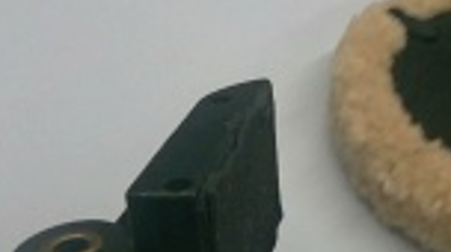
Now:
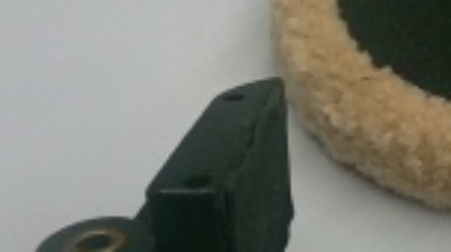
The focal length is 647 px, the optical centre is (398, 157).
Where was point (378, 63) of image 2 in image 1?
[429, 136]
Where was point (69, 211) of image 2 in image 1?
out of view
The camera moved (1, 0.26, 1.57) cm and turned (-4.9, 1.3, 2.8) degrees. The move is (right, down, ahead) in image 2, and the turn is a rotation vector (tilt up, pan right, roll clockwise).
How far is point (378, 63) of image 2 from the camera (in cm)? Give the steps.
In image 1: (429, 136)
Lens distortion: small
With the camera's turn undone = (429, 136) rotated by (4.9, -1.3, -2.8) degrees = (412, 79)
Disparity in x = 412 - 378 = 34 px
Pixels from centre = 412 - 398 = 14 px
Depth = (focal length × move right - pixels from centre × move ahead) / disparity = (647 × 1 - 14 × 1.57) / 34 = (647 - 21.98) / 34 = 625.02 / 34 = 18.4 cm
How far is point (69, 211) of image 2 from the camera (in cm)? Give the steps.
In image 1: out of view, so can't triangulate
Depth ≈ 16.9 cm
